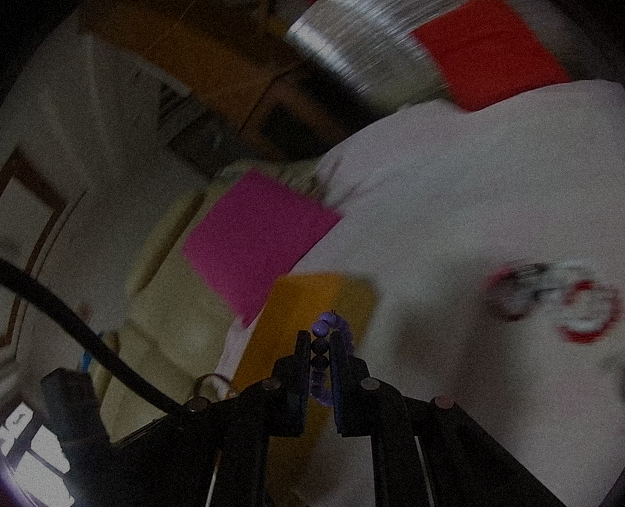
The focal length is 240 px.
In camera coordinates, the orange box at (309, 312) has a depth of forty-two centimetres.
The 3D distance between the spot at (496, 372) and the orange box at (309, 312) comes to thirty-two centimetres.
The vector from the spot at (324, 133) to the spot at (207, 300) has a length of seventy-seven centimetres.
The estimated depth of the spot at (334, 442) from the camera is twenty-three centimetres.
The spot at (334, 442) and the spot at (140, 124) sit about four hundred twenty-six centimetres from each other.
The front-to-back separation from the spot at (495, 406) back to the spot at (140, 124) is two hundred twenty-three centimetres.
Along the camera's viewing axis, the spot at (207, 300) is seventy-one centimetres out.
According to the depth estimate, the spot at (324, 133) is eighty-six centimetres from the camera.
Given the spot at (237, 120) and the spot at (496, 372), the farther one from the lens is the spot at (237, 120).
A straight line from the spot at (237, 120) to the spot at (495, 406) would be one hundred twenty-nine centimetres long.
